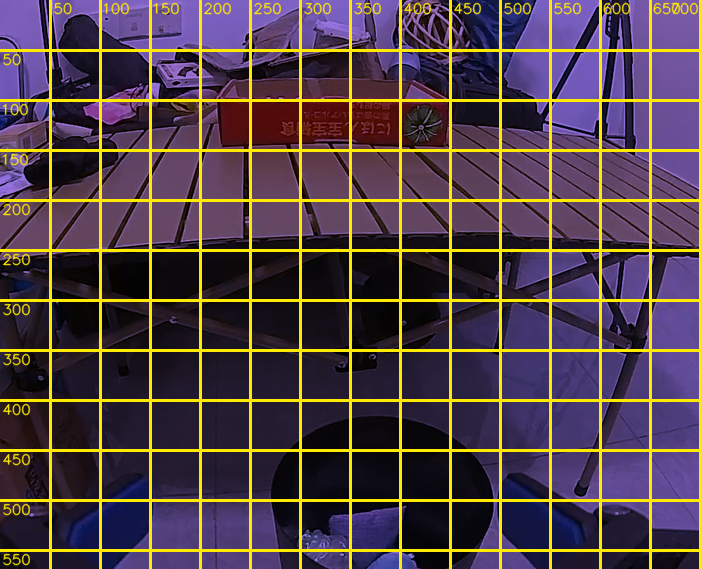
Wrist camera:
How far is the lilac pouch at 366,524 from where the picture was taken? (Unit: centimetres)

Approximately 61.6 cm.

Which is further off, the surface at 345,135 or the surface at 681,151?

The surface at 681,151 is the farther one.

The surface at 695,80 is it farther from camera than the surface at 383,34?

yes

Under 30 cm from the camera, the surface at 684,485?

no

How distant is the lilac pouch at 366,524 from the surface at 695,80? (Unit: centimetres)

Straight line: 280.2 cm.

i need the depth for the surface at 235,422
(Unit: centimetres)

The camera is 95.6 cm from the surface at 235,422.

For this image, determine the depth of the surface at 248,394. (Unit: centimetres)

About 102.6 cm.

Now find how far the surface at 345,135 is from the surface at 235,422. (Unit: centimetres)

Best guess: 54.5 cm.

